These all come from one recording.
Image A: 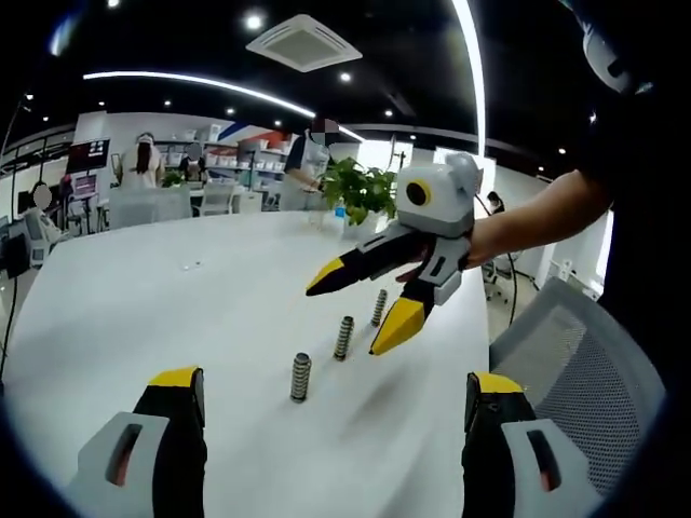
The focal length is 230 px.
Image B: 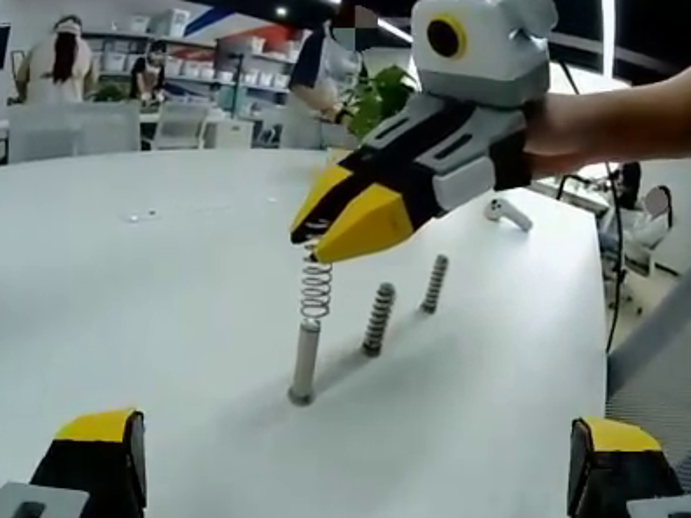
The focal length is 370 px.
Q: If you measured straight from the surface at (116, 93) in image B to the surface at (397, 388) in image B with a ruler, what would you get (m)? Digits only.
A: 3.6
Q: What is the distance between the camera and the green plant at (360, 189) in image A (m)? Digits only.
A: 0.9
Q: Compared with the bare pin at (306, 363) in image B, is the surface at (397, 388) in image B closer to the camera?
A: Nope
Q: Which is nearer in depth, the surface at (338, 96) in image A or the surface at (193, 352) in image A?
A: surface at (193, 352) in image A
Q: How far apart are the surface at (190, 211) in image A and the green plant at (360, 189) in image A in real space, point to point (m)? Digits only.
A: 0.9
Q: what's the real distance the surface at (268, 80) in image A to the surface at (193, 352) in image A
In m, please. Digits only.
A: 4.8
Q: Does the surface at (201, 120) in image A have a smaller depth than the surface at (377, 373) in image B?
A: Nope
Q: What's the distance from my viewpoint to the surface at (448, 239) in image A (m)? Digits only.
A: 0.2
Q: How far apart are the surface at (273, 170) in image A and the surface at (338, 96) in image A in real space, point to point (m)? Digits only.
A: 2.3
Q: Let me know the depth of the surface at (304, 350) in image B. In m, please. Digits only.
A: 0.2
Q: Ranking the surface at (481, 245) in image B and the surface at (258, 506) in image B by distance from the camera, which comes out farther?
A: surface at (481, 245) in image B
